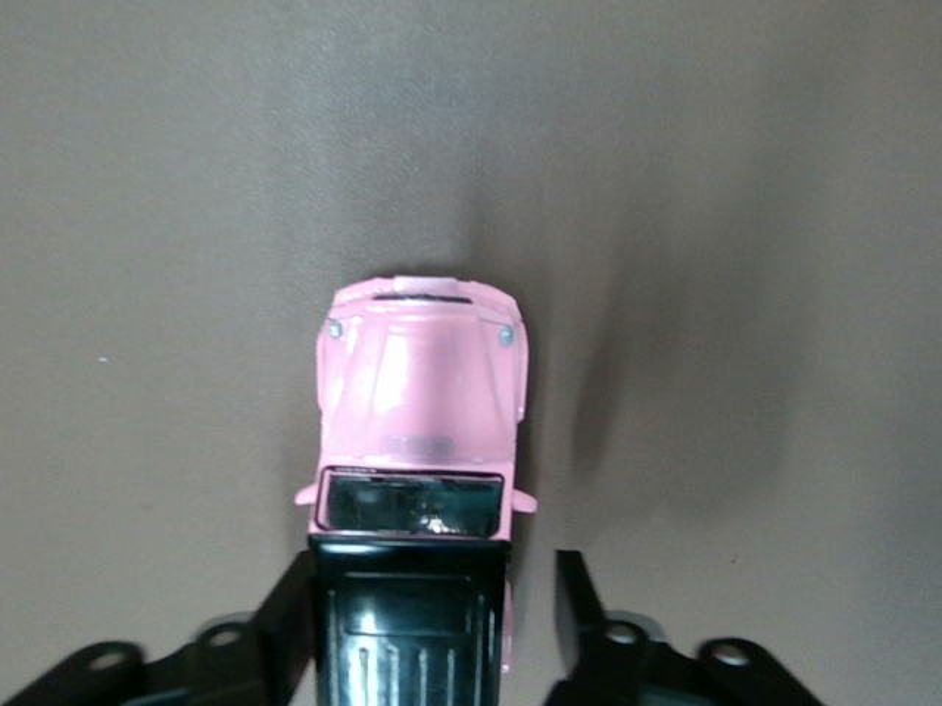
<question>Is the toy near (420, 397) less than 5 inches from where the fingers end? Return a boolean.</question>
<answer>true</answer>
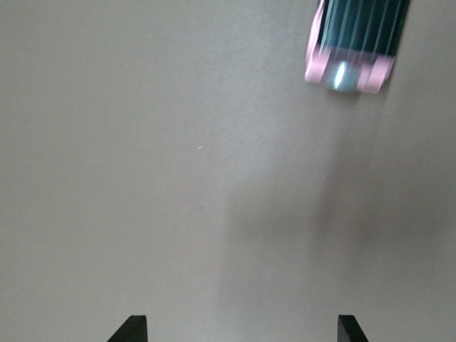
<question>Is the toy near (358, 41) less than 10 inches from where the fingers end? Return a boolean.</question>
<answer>true</answer>
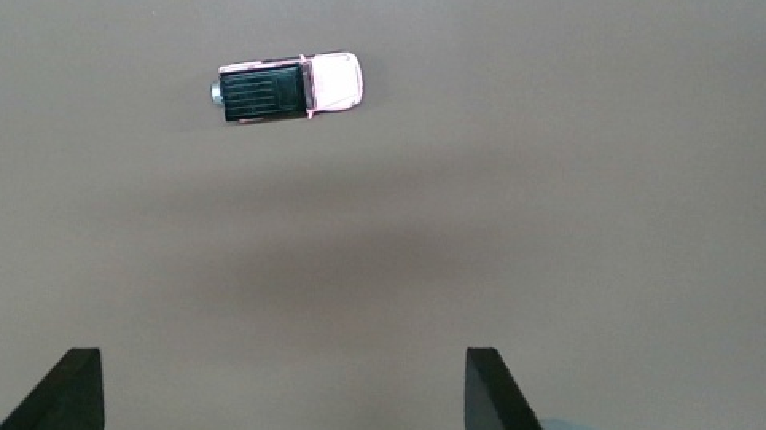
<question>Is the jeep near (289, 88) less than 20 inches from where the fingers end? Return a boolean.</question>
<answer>true</answer>
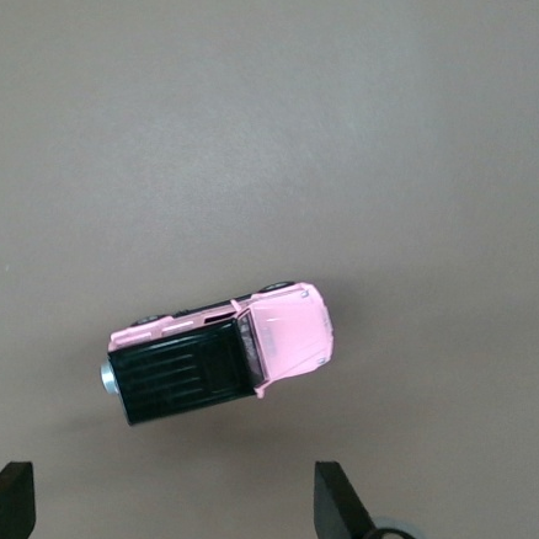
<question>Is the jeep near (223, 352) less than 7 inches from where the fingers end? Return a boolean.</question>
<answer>true</answer>
